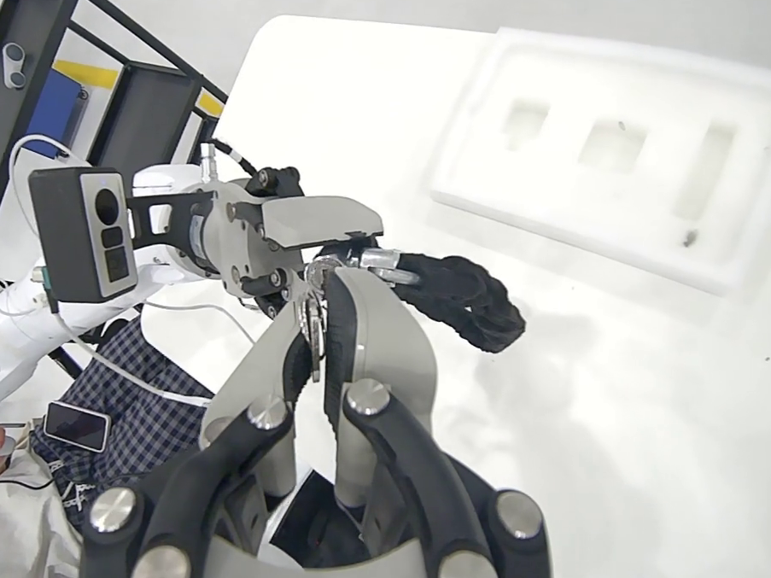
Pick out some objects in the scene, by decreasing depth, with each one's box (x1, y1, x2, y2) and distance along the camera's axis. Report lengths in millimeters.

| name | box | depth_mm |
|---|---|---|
| black metal shelf | [88, 62, 201, 195] | 1122 |
| smartphone | [44, 401, 111, 452] | 798 |

